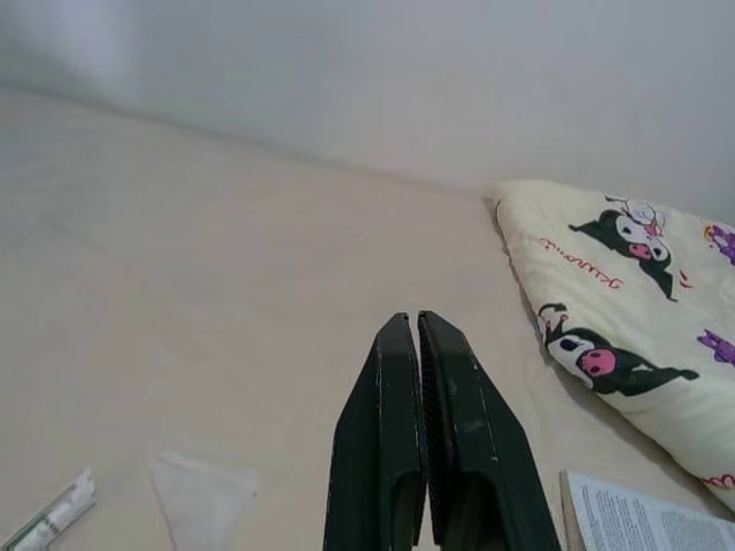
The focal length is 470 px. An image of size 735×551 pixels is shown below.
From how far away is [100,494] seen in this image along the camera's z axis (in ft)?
1.319

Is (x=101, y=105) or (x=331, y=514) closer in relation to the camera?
(x=331, y=514)

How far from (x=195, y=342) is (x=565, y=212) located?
0.710 meters

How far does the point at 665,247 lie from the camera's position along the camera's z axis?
2.981 ft

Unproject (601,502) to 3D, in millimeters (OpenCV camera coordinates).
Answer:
(248, 247, 493)

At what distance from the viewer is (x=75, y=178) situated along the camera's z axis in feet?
2.582

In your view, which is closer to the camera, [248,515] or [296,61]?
[248,515]

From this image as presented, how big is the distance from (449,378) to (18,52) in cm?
117.5

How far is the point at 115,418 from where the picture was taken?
18.05 inches

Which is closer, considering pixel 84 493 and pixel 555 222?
pixel 84 493

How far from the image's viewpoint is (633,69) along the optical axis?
0.893 meters

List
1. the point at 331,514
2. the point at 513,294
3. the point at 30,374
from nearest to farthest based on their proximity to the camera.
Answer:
the point at 331,514, the point at 30,374, the point at 513,294

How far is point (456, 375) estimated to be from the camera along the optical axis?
0.083 m

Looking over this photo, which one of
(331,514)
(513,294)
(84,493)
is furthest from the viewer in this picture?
(513,294)

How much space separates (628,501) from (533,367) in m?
0.193

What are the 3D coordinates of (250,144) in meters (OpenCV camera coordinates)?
(-0.253, -0.271, 0.988)

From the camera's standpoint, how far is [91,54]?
90.5 centimetres

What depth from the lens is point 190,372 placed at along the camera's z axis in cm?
52.1

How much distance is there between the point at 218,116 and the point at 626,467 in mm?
931

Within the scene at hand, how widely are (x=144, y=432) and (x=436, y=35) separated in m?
0.808

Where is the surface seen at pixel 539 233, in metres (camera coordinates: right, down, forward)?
(0.305, -0.067, 0.832)

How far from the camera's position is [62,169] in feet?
2.614

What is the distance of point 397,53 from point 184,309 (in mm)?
623
